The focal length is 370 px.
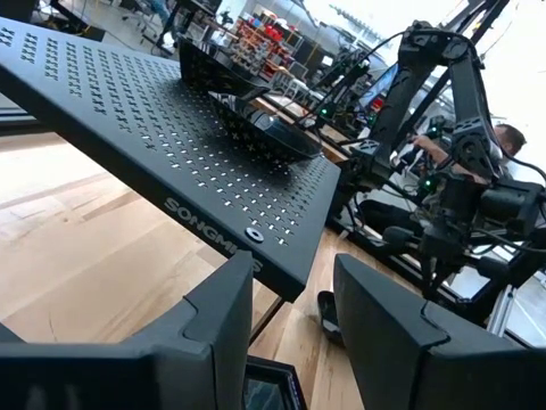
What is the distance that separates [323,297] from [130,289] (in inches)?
9.26

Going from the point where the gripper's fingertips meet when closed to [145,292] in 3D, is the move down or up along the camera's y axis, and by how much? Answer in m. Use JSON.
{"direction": "down", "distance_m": 0.056}

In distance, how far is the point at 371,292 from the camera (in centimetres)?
8.0

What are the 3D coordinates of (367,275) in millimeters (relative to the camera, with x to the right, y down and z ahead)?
(23, 17, 90)

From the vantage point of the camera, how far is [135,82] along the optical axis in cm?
25.5

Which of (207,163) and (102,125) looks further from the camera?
(207,163)

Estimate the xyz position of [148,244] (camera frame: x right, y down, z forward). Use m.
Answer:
(-0.128, 0.040, 0.375)

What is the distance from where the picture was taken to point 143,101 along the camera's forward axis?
0.23 metres

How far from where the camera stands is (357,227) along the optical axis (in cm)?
80.9

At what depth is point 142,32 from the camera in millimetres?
4084

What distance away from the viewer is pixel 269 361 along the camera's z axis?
31.9 cm

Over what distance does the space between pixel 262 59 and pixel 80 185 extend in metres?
4.01

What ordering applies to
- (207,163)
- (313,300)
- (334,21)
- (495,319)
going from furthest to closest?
(334,21) > (495,319) > (313,300) > (207,163)

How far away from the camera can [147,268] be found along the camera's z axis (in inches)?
13.59

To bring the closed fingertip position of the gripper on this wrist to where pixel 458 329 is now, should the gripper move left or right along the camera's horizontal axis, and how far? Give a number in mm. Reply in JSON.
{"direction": "right", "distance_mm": 24}

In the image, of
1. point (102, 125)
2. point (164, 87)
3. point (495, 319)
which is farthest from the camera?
point (495, 319)

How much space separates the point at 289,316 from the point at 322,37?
13.094 ft

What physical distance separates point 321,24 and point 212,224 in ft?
13.77

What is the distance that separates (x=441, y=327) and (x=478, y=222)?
58.0cm

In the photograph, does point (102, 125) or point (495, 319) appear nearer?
point (102, 125)

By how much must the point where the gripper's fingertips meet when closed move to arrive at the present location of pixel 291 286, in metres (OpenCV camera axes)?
(0.000, 0.014, 0.045)

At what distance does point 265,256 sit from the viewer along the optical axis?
0.15 meters

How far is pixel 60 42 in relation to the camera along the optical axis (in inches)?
9.31

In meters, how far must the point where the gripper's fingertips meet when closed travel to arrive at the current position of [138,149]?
0.10

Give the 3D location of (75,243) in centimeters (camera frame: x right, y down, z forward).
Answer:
(-17.4, 3.4, 32.0)

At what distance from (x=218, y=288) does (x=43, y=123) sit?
0.14 metres

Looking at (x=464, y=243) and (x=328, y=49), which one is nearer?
(x=464, y=243)
